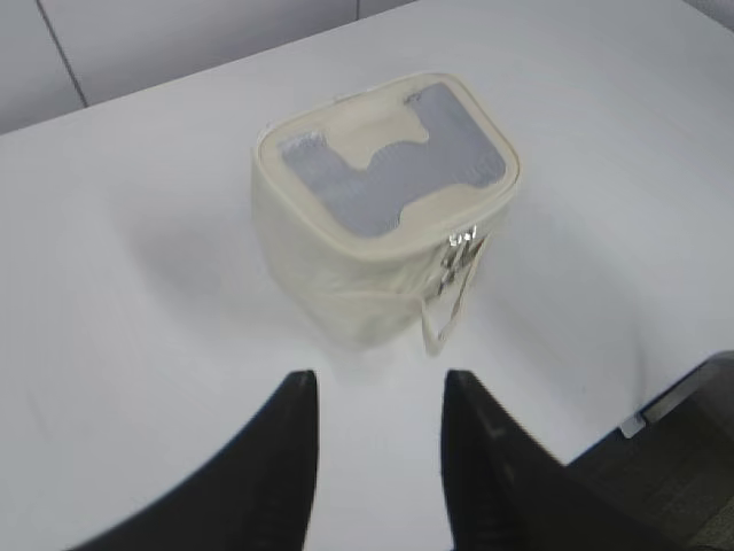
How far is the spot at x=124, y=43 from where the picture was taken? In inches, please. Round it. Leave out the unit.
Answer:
24
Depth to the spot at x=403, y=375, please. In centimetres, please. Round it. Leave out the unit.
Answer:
46
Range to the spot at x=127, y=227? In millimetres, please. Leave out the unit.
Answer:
517
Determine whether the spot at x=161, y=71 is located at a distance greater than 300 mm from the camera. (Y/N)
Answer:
Y
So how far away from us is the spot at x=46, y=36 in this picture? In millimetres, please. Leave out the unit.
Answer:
554
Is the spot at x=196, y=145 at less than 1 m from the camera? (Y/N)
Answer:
Y
